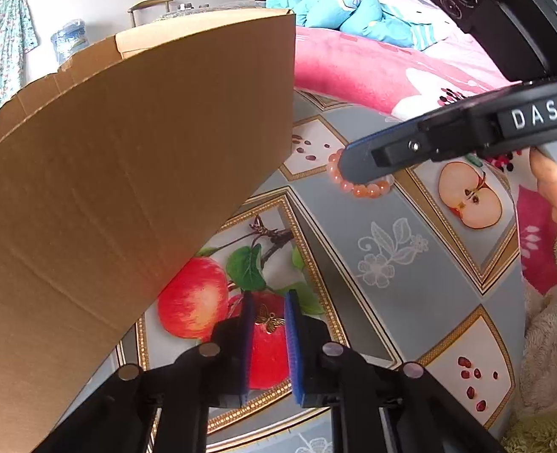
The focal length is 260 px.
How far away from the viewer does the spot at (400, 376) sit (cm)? About 6.1 cm.
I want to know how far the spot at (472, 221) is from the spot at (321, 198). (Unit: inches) About 4.7 in.
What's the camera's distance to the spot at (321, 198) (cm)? About 17.2 cm.
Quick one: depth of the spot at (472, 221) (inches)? About 6.2 in.
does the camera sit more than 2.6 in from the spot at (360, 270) Yes.
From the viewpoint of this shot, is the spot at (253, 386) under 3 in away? No.
